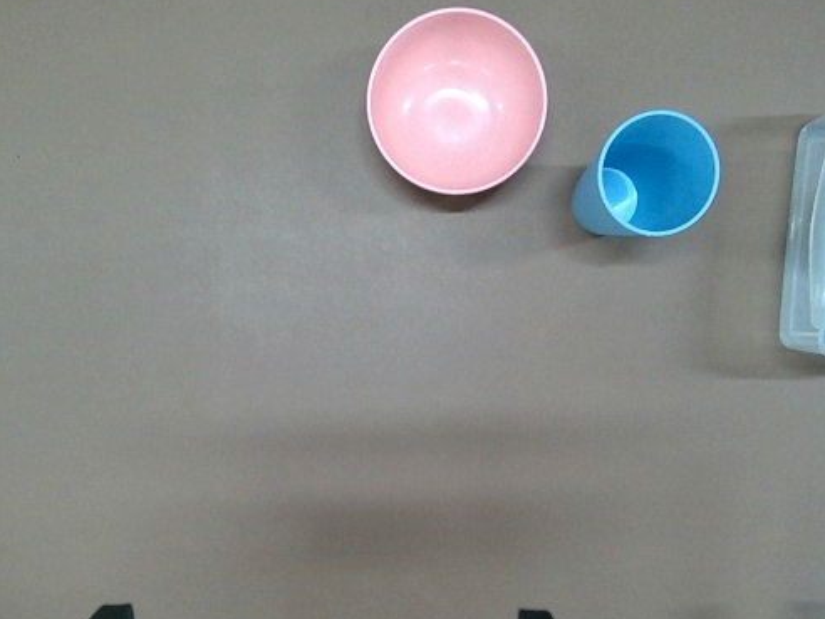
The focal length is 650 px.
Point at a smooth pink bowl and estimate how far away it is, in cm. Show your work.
Pixel: (455, 99)
Edge pixels: (366, 102), (547, 102)
Size in the image = 547 - 366 = 181 px
Real size ~ 13.5 cm
Distance from the camera = focal length * real size / size in the image = 650 * 13.5 / 181 = 48.5 cm
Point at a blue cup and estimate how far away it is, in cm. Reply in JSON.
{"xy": [656, 173], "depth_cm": 49.6}
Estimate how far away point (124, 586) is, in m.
0.577
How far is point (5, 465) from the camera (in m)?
0.567
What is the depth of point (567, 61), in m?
0.529
